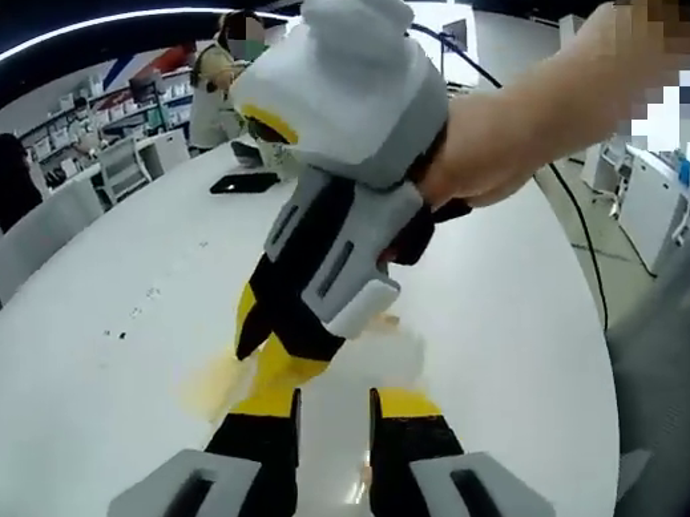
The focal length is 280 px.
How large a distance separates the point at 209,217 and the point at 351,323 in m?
0.495

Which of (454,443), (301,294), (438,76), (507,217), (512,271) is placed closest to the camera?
(454,443)

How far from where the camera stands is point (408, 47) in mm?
76

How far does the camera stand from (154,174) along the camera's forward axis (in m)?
2.511

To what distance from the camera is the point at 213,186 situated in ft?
2.052

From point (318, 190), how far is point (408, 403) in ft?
0.354

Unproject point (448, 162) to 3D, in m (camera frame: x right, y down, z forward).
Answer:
(0.042, -0.038, 0.104)

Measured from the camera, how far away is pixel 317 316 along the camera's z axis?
0.117 m

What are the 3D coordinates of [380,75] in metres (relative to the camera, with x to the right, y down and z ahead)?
(0.012, -0.060, 0.077)

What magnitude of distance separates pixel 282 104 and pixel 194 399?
25.7 centimetres

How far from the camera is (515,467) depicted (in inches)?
5.66

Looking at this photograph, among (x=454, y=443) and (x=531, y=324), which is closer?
(x=454, y=443)

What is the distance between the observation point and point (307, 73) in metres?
0.074

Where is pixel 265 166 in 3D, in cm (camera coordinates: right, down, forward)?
(-21.0, -24.3, 69.7)

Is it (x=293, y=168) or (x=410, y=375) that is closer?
(x=410, y=375)

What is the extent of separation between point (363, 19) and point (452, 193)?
7.8cm

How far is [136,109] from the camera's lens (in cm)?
328.0

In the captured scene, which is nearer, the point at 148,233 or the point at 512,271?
the point at 512,271

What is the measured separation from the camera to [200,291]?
13.18 inches

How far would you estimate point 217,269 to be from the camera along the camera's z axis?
37.1 centimetres

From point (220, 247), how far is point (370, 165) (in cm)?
38.5

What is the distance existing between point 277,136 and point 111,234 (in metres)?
0.688

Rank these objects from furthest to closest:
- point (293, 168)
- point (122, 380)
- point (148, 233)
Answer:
point (293, 168), point (148, 233), point (122, 380)
